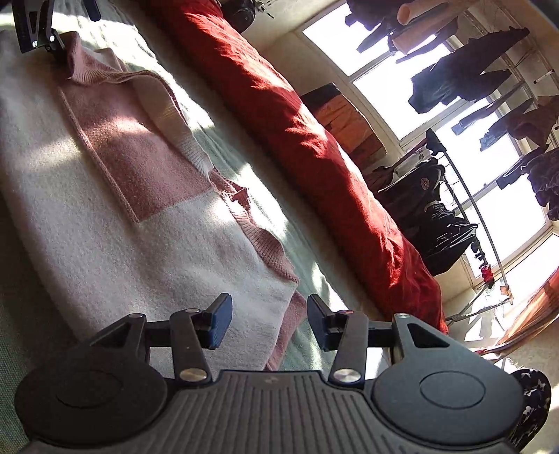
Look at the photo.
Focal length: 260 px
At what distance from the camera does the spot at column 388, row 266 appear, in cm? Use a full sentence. The camera is separated from the spot at column 388, row 266 by 61.4 centimetres.
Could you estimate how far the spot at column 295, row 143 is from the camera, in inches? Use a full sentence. Measured from the camera, the spot at column 295, row 143 is 22.9 inches away.
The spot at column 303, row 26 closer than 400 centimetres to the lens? Yes.
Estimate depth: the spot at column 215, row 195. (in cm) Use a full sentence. In camera coordinates, the spot at column 215, row 195 has a depth of 28.3 centimetres.
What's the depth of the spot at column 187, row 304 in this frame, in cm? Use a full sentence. In this image, the depth of the spot at column 187, row 304 is roughly 17.7 centimetres.
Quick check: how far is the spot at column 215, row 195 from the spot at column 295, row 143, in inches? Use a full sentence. The Euclidean distance from the spot at column 215, row 195 to the spot at column 295, row 143 measures 14.4 inches.
